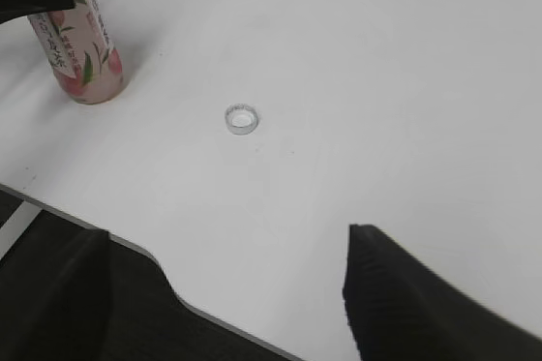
the bottle at (69, 36) side relative to gripper (left/right) = Left
the bottle at (69, 36) distance along gripper axis = 305 millimetres
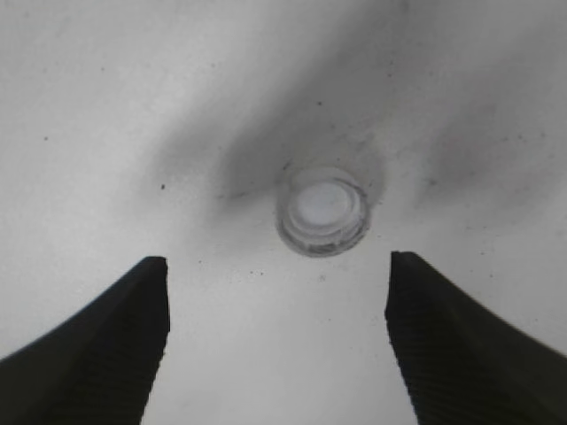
the white cap at (323, 212) side relative to gripper (left/right) = Right
the white cap at (323, 212) distance along gripper axis = 29 millimetres
